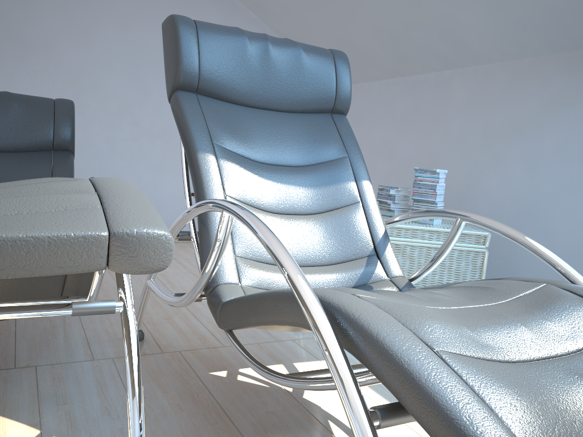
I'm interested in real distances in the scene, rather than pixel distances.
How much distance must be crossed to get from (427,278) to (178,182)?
2419mm

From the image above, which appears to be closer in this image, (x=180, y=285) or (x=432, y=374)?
(x=432, y=374)

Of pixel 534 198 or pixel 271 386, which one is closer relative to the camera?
pixel 271 386

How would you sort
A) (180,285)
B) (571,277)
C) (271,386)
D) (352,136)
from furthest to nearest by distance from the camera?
(180,285) > (352,136) > (271,386) > (571,277)

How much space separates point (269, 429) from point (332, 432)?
0.19m

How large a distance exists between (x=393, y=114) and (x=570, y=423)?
3.55 m

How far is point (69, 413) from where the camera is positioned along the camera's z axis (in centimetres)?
145

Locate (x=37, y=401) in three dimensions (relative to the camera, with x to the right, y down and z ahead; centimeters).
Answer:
(-75, 54, 150)

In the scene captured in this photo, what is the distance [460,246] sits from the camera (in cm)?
250

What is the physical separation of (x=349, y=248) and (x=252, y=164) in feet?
1.42

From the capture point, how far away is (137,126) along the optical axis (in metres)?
3.99

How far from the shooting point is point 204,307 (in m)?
2.55

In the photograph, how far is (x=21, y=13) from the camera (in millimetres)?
3515

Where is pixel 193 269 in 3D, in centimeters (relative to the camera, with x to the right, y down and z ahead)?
(-65, 34, 336)

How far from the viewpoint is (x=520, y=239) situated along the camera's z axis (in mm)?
1346

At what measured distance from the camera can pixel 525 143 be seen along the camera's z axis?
3.00m

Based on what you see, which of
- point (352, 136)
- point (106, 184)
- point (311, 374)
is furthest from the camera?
point (352, 136)

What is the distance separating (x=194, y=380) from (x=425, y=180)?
157cm

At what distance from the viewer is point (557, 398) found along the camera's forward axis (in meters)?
0.75

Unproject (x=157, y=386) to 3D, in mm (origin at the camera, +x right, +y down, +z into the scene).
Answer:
(-441, 554, 1661)

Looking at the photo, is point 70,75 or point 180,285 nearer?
point 180,285

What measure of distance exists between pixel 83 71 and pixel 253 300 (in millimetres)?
3274

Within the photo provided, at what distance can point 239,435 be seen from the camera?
1.41m
